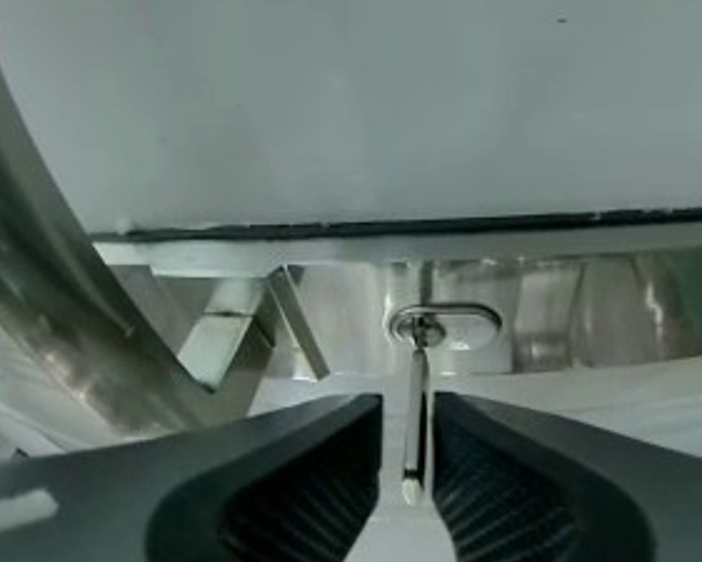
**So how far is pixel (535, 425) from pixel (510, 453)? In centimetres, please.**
Just about 1.4 centimetres.

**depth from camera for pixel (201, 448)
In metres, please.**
Estimated at 0.076 metres.

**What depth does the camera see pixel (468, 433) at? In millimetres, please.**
Maybe 88 millimetres.

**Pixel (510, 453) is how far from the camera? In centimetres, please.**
About 7.4 centimetres from the camera.

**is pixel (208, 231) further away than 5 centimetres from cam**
Yes.

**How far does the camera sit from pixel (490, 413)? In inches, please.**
Pixel (490, 413) sits about 3.6 inches away.

